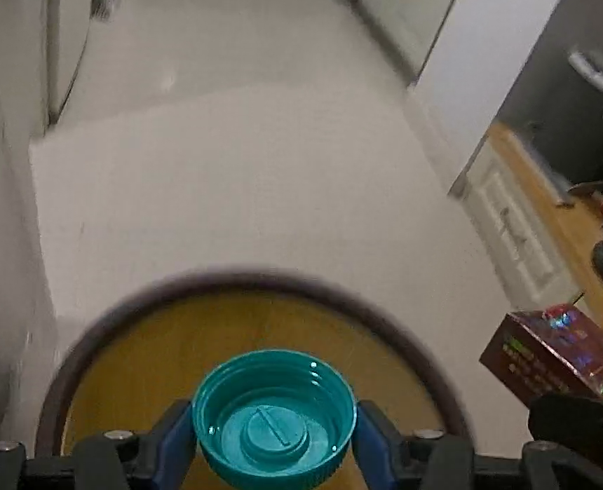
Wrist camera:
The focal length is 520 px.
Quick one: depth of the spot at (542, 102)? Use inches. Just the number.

45.8

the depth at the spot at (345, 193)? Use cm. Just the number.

126.6

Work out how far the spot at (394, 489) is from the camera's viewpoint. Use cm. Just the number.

10.0

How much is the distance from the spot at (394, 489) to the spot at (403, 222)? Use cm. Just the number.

118.1

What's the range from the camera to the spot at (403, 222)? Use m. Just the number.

1.254

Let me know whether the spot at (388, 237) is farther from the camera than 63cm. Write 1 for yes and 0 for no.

1

